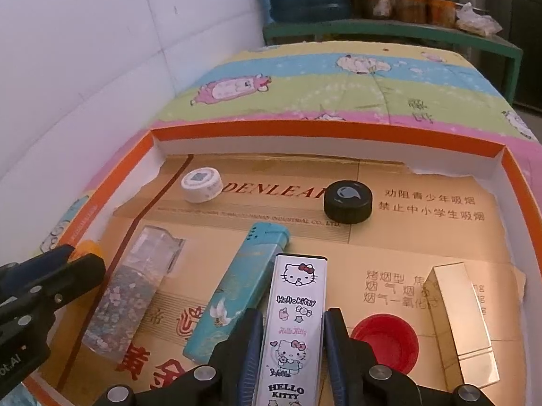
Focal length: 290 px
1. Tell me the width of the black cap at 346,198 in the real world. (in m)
roughly 0.029 meters
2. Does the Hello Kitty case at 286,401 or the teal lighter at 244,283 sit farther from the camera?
the teal lighter
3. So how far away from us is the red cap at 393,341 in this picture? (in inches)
roughly 4.7 inches
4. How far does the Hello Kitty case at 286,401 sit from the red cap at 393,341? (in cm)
roughly 5.4 centimeters
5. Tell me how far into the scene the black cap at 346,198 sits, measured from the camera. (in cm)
roughly 16.8 centimeters
